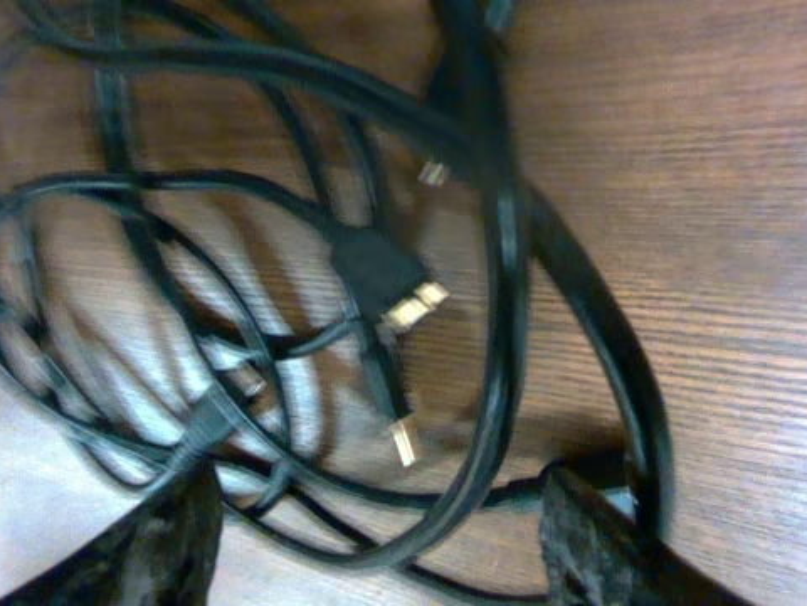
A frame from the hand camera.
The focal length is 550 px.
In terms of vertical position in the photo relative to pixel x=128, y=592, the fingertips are further up.
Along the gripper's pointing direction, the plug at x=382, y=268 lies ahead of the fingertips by 0.067 meters.
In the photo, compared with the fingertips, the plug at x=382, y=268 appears higher.
